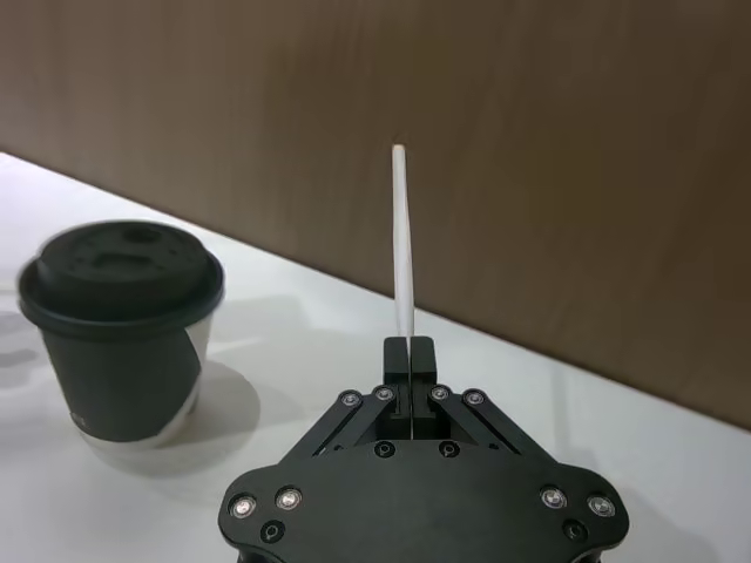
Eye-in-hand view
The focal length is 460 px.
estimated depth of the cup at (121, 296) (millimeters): 202
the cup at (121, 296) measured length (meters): 0.119
